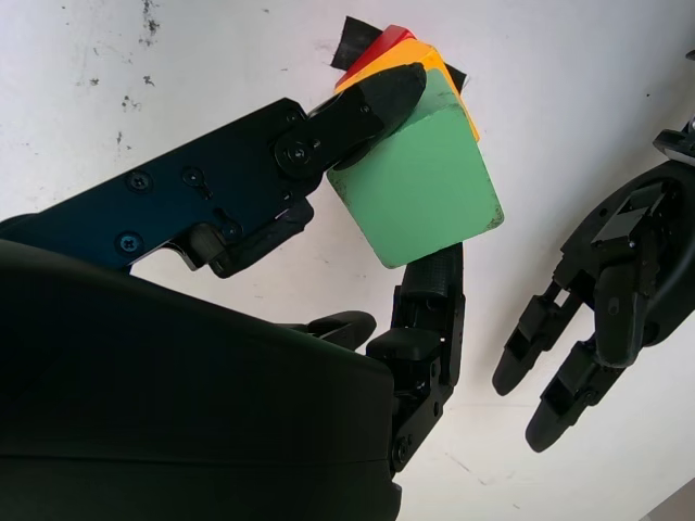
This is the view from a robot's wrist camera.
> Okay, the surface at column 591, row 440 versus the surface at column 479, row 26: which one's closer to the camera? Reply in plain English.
The nearer one is the surface at column 479, row 26.
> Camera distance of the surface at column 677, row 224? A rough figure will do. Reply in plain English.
The depth is 24 cm.
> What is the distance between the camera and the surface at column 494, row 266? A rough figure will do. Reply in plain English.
36 cm, roughly.
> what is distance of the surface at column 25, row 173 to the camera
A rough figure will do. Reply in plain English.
27 cm from the camera.
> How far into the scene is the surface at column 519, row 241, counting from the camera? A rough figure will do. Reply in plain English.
35 cm from the camera.
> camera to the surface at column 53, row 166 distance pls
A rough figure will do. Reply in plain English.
27 cm, roughly.
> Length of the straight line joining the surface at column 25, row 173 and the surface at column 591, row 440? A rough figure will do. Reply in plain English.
Approximately 65 cm.
